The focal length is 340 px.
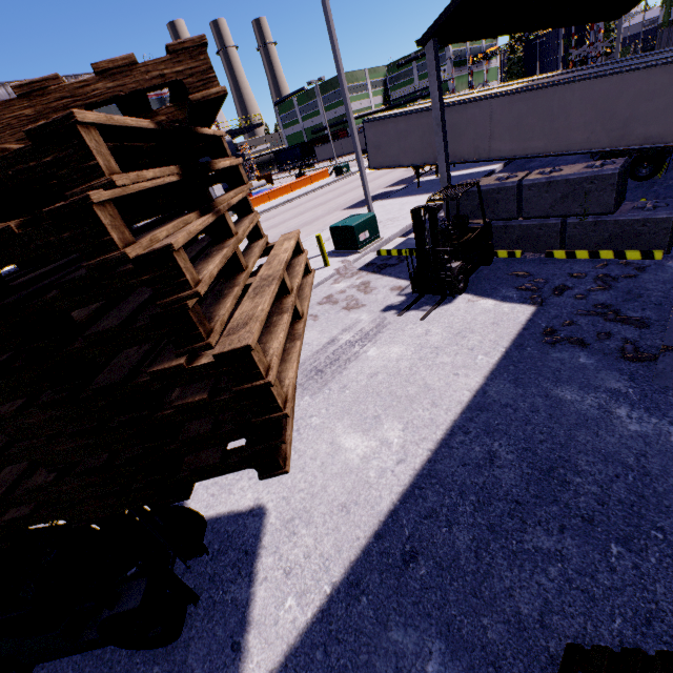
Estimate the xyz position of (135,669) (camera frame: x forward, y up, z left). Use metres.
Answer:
(3.49, -3.45, 2.09)

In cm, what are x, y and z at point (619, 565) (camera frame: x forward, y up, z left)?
(312, -212, -263)

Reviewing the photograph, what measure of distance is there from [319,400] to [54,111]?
546 centimetres

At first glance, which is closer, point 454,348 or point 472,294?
point 454,348

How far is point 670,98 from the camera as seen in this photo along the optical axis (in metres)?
12.0

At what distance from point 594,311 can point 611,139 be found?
1212 cm

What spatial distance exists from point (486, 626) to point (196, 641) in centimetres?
294

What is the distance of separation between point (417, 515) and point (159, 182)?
164 inches

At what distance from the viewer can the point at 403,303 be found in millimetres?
8664

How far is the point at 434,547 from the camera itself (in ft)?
12.1

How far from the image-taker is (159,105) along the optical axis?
116ft

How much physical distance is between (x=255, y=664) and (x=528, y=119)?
1971 centimetres

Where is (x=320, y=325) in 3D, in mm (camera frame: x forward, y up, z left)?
(8906, 292, 431)

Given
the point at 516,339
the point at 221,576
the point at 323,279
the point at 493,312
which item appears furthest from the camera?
the point at 323,279

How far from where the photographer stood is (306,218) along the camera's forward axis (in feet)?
77.6

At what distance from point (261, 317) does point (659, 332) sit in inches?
266

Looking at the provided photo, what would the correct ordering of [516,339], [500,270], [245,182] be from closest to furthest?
[245,182] → [516,339] → [500,270]

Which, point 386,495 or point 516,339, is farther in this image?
point 516,339

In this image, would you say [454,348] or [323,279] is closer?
[454,348]

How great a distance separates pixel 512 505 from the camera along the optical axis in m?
3.82

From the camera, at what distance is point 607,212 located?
7.58m

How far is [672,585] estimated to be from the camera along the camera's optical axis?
2918 millimetres

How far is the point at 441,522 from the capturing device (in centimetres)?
388
